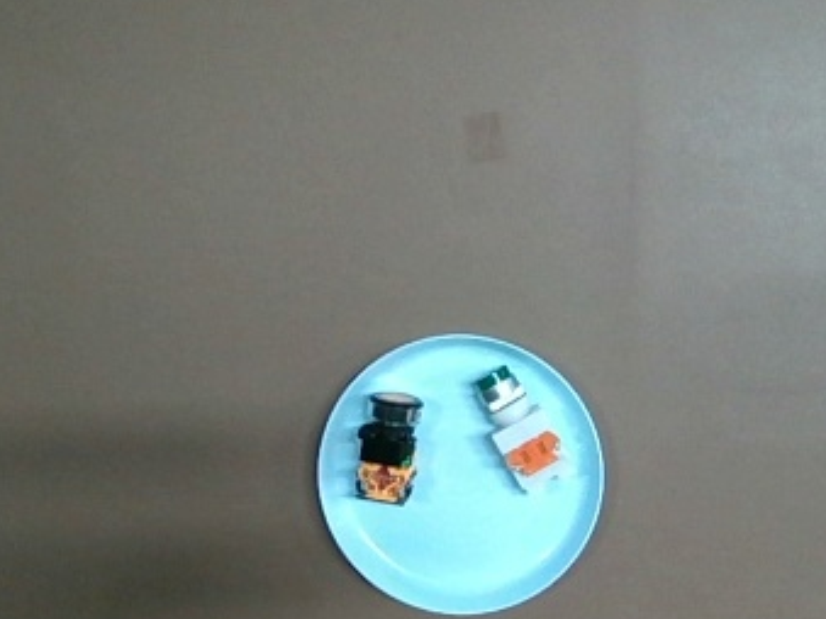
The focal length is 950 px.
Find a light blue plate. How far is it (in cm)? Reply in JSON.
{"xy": [473, 544], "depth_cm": 62.6}
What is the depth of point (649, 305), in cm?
60.6
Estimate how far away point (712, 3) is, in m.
0.58
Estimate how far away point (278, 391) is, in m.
0.62
